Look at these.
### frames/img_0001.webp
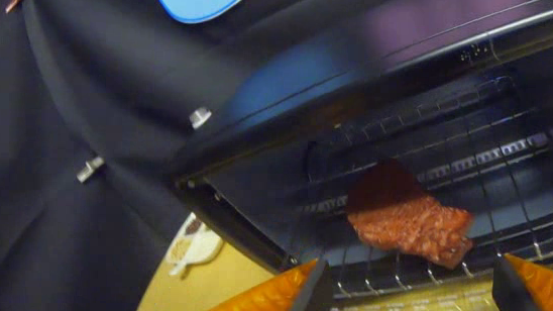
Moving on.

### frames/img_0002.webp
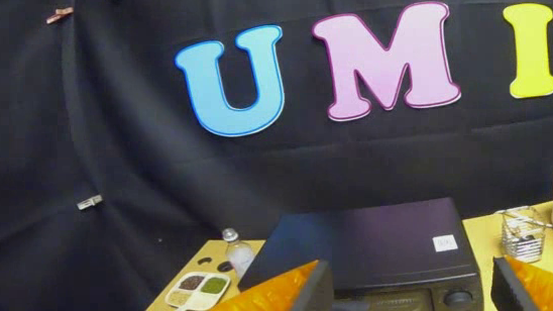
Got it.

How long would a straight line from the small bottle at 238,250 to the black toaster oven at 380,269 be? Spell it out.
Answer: Thirty-two centimetres.
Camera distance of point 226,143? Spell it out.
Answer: Ninety-eight centimetres.
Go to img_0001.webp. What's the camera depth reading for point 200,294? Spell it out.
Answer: Forty-four centimetres.
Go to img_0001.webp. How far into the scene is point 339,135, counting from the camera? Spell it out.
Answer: Thirty-seven centimetres.
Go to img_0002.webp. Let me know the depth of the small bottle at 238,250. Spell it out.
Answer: Sixty-three centimetres.
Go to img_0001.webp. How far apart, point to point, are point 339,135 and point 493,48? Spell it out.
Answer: Twenty-eight centimetres.
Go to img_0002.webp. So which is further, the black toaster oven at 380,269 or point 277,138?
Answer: Point 277,138.
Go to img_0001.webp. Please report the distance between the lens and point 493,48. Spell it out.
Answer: Ten centimetres.
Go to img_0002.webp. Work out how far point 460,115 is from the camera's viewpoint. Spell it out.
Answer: Seventy-eight centimetres.
